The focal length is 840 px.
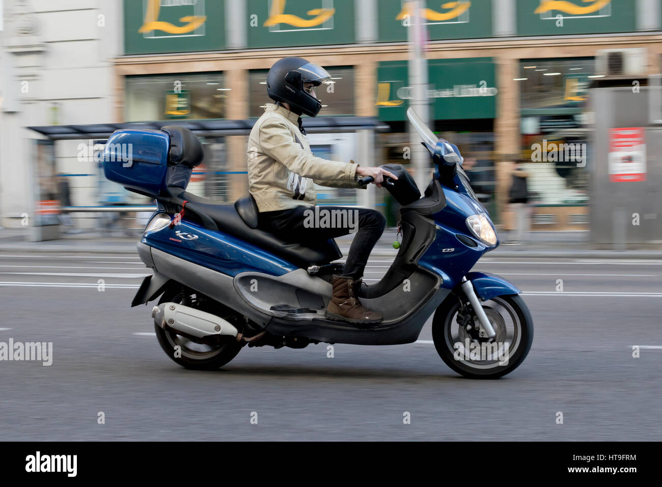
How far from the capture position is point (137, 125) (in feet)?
61.8

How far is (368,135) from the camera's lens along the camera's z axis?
17.0 metres

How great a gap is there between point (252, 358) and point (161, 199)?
51.5 inches

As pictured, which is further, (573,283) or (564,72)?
(564,72)

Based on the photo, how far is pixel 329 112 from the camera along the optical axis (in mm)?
20062

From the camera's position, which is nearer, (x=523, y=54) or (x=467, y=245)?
(x=467, y=245)

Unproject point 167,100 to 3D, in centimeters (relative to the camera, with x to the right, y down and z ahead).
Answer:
(-412, -361, 2125)

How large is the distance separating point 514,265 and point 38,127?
428 inches

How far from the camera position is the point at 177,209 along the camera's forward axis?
5.50 metres

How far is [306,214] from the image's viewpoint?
5.11 meters

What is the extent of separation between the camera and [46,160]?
60.0 ft

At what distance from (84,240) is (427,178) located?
747 cm

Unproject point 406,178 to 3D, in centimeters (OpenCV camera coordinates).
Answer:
(44, -38, 496)

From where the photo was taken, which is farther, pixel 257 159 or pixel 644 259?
pixel 644 259

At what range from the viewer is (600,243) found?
15.7m

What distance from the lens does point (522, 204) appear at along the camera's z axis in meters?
16.4

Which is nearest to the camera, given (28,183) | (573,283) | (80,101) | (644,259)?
(573,283)

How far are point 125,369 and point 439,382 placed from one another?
2.07 meters

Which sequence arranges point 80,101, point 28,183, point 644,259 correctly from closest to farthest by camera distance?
point 644,259 → point 28,183 → point 80,101

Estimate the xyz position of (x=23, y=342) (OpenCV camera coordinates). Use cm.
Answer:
(-236, 76, 649)

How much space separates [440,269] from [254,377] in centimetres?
136

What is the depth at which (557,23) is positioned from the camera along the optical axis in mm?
19062

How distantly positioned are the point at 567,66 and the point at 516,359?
15427 mm
